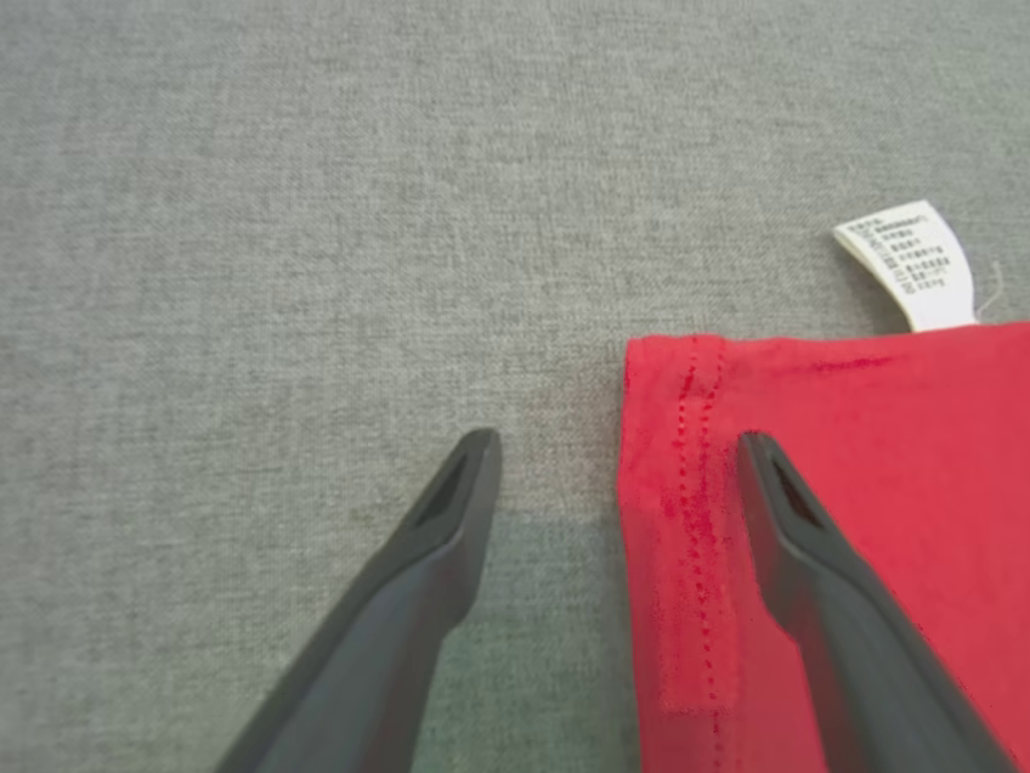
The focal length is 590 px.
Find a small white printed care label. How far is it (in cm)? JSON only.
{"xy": [912, 260], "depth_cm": 12.7}
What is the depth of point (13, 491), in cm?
9.6
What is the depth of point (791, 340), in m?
0.122
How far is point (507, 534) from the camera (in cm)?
10.5
